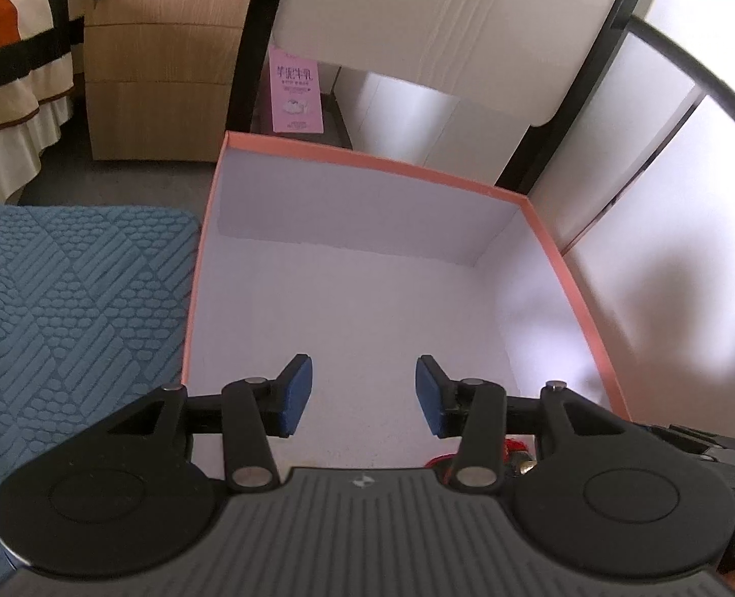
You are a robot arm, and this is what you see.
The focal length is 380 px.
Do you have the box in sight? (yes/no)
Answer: Yes
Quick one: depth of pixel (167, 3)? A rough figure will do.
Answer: About 508 millimetres
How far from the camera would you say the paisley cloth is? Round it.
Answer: Paisley cloth not visible
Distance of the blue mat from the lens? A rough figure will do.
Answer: About 247 millimetres
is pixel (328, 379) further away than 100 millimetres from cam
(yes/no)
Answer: Yes
